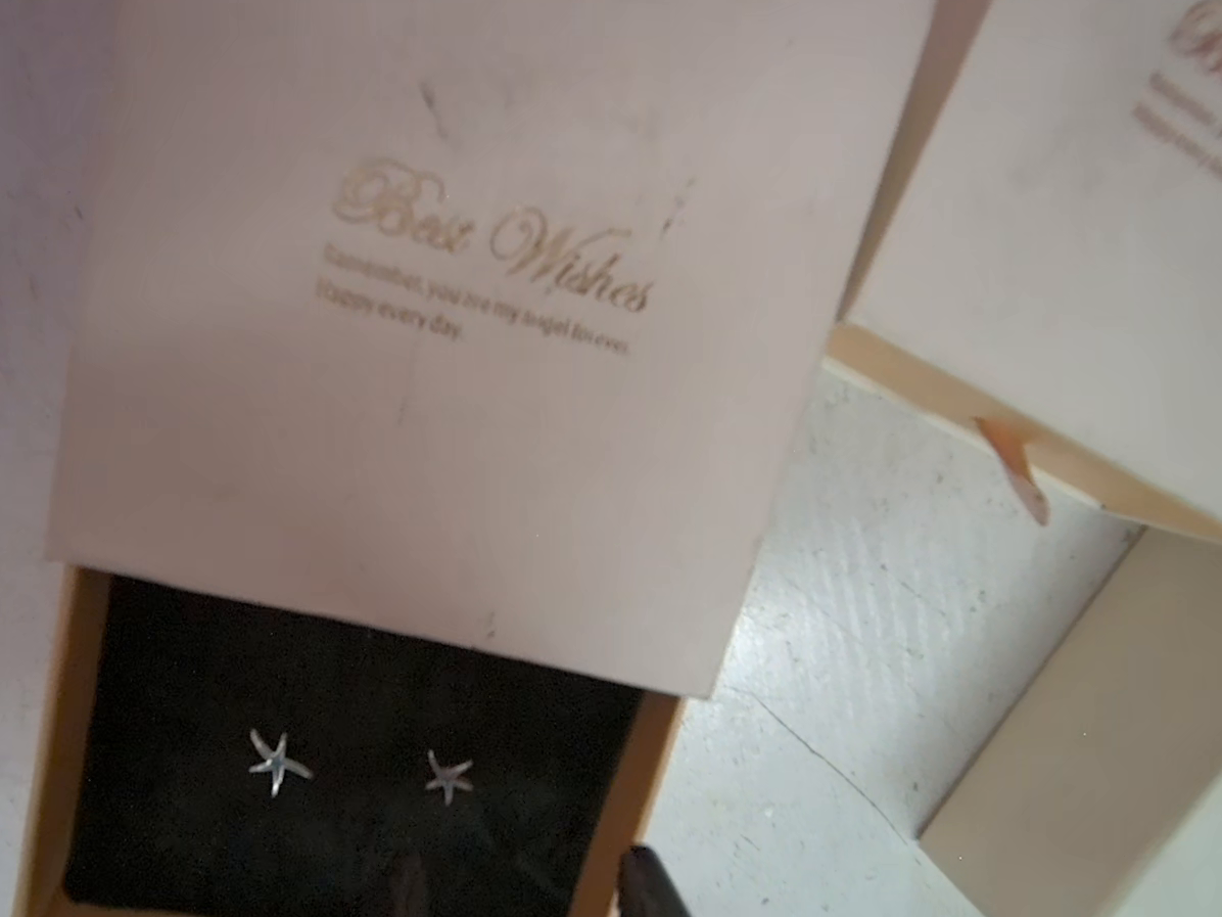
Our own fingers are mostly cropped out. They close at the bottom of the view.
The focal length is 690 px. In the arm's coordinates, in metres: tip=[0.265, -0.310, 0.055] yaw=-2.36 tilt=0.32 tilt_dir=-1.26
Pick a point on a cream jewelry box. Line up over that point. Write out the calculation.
Cream jewelry box: pixel (482, 256)
Going straight down, the gripper lands at: (490, 793)
Gap right in the picture ≈ -0.002 m
Gap up in the picture ≈ 0.080 m
Picture right, in the arm's axes = (cos(yaw), sin(yaw)) = (cos(-2.36), sin(-2.36)) = (-0.710, -0.704)
Picture up, in the arm's axes = (-sin(yaw), cos(yaw)) = (0.704, -0.710)
Move = gap right × picture right + gap up × picture up = -0.002 × (-0.710, -0.704) + 0.080 × (0.704, -0.710) = (0.058, -0.055) m
Target = tip + move = (0.265, -0.310) + (0.058, -0.055) = (0.323, -0.365) m
Length of the move = √(0.058² + (-0.055)²) = 0.080 m
Lined up before the move (within 0.02 m)? 0.080 ≥ 0.02, so no
